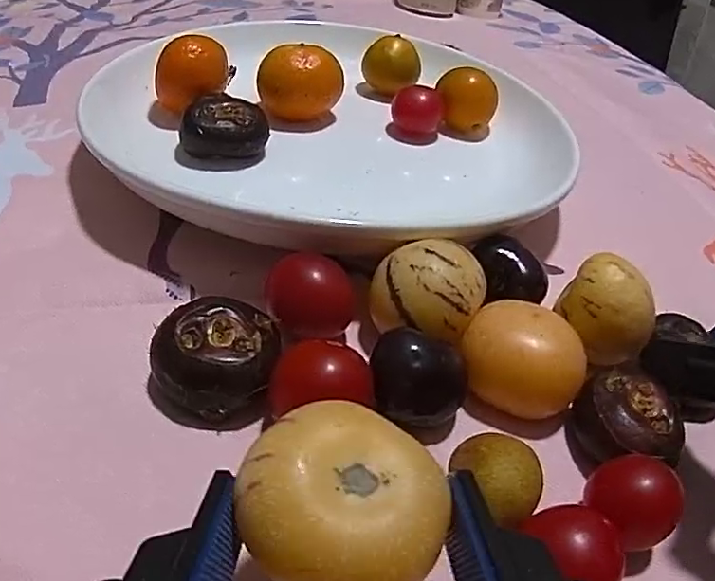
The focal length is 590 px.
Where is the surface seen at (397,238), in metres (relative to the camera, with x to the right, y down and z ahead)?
(0.014, -0.018, 0.202)

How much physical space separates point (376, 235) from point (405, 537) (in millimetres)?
119

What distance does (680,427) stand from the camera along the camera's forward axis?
6.64 inches

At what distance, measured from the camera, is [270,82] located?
29.5 centimetres

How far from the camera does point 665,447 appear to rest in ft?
0.531

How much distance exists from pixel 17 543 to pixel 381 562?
102mm

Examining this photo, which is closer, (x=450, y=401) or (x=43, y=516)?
(x=43, y=516)

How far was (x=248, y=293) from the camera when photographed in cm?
21.4

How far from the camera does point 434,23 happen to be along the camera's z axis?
575 mm

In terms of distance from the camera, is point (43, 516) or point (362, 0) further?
point (362, 0)

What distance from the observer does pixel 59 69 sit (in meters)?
0.371

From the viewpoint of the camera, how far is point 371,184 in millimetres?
274

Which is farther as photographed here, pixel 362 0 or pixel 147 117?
pixel 362 0

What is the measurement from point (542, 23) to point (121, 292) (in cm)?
63.8

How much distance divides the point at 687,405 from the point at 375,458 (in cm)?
14.8

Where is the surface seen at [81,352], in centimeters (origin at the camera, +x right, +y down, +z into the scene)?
(-9.4, 1.9, 18.1)

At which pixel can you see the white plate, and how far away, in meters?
(332,194), 0.263 meters

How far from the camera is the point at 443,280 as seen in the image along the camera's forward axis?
7.29 inches
